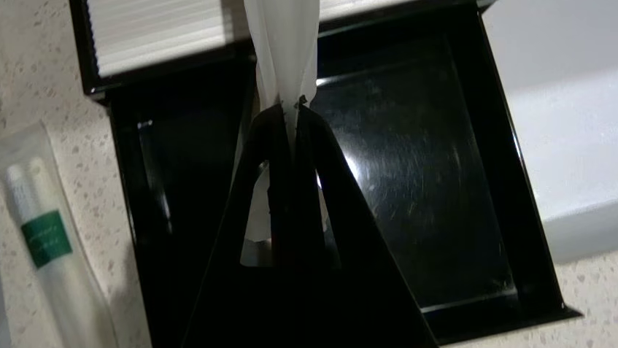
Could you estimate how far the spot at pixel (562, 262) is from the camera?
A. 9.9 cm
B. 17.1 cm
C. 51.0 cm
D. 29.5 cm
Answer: D.
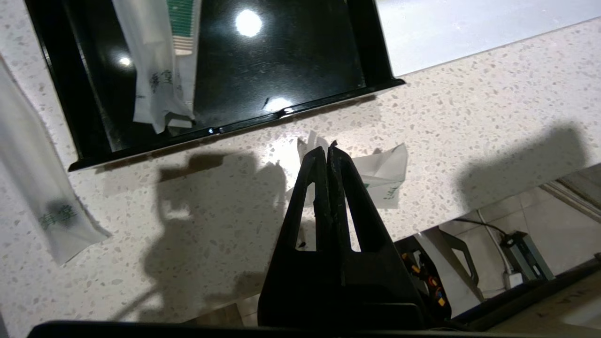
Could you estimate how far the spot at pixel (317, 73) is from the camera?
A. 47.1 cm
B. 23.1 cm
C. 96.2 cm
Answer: B.
